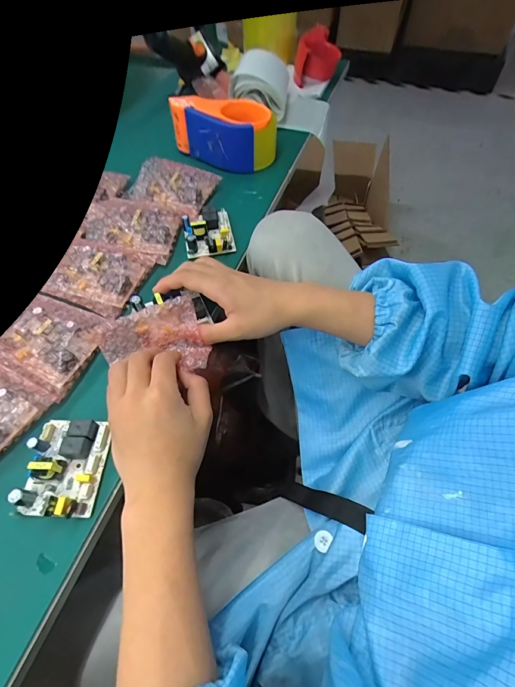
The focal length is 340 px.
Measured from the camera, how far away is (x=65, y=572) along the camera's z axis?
260 mm

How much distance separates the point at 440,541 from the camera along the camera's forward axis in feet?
0.802

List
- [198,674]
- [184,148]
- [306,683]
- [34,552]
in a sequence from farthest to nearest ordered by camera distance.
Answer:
[184,148] > [306,683] > [34,552] > [198,674]

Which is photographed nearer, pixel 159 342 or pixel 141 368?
pixel 141 368

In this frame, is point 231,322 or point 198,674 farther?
point 231,322

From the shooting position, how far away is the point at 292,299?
1.097 ft

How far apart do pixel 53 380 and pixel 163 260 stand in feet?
0.612

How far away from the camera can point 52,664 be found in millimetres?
309

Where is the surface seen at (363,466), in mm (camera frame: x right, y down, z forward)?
(119, 138, 379)

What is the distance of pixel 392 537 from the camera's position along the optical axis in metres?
0.266

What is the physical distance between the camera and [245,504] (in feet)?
2.564

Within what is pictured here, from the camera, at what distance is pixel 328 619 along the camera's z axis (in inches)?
12.57

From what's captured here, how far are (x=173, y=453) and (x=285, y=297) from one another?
177 millimetres

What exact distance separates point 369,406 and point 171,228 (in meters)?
0.338

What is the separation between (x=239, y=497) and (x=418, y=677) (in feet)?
1.978

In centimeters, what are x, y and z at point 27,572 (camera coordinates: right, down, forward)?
(-17.8, 17.8, 26.1)

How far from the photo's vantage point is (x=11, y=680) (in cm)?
23.4

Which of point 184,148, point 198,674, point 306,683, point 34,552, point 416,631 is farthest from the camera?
point 184,148

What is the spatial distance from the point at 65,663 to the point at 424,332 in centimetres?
44.8

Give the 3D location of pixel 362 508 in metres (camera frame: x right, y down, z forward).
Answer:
(0.104, 0.164, 0.334)

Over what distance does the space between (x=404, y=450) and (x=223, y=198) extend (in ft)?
1.373

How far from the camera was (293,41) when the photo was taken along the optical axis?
75.4 cm

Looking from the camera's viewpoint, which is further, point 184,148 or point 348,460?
point 184,148
